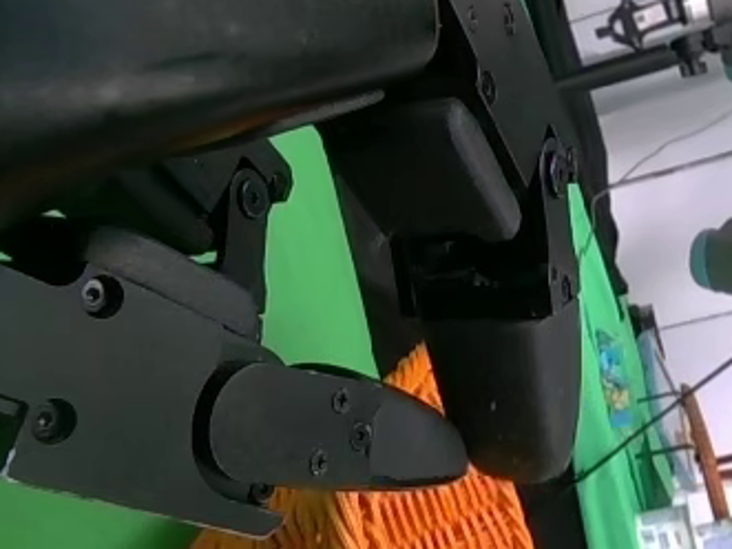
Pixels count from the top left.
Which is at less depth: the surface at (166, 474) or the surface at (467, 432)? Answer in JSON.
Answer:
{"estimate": "surface at (166, 474)"}
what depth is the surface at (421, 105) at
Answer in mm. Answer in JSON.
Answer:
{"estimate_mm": 132}
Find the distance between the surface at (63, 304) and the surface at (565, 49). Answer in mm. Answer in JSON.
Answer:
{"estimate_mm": 1269}
